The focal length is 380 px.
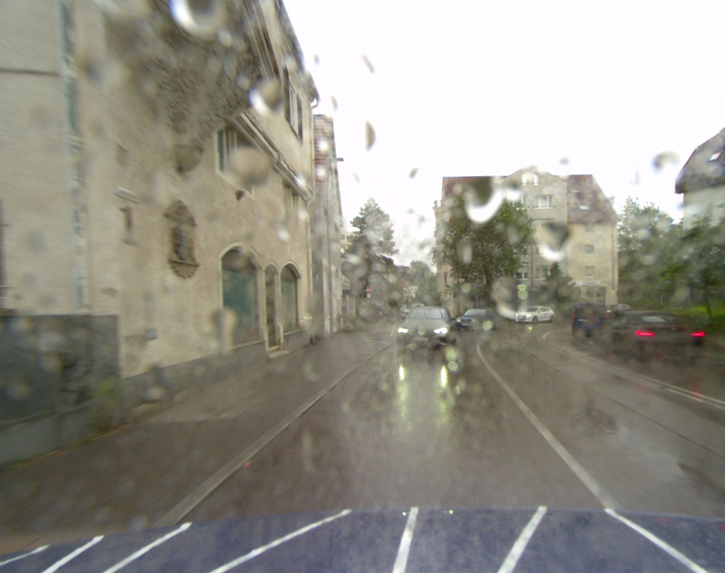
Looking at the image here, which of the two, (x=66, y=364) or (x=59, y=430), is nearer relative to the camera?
(x=59, y=430)

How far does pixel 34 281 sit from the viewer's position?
16.5 ft

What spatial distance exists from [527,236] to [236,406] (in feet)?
108

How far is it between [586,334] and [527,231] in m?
20.1

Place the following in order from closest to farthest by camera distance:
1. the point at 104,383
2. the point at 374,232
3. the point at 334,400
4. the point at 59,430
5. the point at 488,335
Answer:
the point at 59,430 → the point at 104,383 → the point at 334,400 → the point at 488,335 → the point at 374,232

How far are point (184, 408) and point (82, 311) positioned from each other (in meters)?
2.10

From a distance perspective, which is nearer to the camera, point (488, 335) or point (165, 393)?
point (165, 393)

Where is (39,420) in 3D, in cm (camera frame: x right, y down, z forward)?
(-370, 159, 493)

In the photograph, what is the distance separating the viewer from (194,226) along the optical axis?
23.0ft

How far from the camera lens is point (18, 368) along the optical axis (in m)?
4.96

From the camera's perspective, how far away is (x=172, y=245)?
637 cm

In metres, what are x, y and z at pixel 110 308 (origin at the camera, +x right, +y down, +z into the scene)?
(-2.99, 0.29, 5.10)

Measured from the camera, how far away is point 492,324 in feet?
77.6

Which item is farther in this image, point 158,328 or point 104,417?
point 158,328

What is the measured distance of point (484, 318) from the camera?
22.6 m

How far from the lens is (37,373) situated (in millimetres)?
4967

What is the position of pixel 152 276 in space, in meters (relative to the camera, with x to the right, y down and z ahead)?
(-2.90, -0.12, 5.90)

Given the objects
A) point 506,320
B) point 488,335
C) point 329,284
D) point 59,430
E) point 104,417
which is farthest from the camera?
point 506,320

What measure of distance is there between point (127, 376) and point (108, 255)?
60.1 inches

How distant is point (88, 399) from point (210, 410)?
1.63 m

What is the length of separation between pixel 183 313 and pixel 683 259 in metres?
14.3

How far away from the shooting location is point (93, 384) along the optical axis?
16.3 feet

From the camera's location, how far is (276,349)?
439 inches
